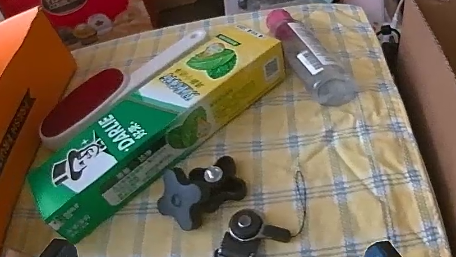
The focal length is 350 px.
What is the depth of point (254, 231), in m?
0.218
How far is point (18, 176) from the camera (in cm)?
28.7
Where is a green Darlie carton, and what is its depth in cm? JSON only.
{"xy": [150, 129], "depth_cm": 24.5}
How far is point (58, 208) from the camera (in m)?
0.218
